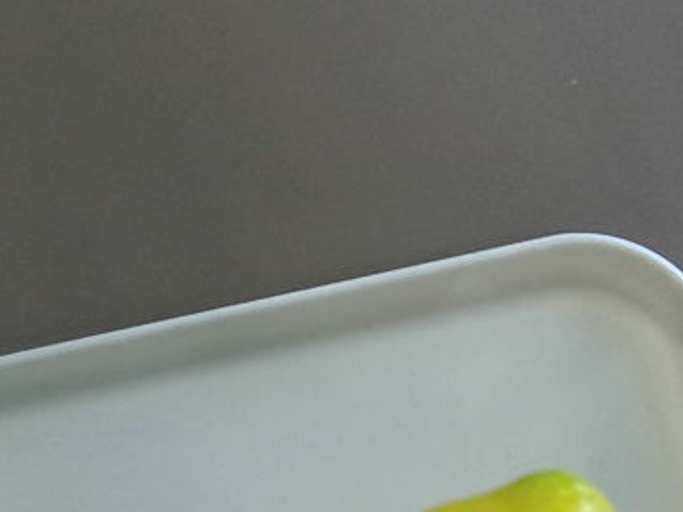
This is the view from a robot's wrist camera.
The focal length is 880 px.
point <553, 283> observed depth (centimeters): 21.6
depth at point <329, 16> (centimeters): 25.0
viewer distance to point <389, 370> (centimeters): 22.0
